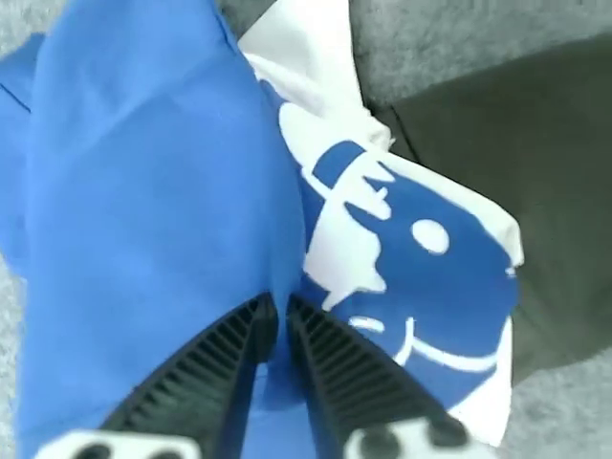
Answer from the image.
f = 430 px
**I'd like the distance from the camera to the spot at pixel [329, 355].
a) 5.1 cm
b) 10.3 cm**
b

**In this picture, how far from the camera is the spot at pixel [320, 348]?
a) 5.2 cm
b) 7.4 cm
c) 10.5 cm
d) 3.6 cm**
c

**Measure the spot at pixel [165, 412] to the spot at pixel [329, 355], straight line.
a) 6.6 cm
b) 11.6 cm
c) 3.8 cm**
c

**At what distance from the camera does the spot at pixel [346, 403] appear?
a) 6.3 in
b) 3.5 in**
b

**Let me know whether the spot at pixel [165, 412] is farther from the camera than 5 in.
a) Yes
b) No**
b

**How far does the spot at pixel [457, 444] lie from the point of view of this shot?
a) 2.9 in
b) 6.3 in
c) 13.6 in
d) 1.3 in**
a

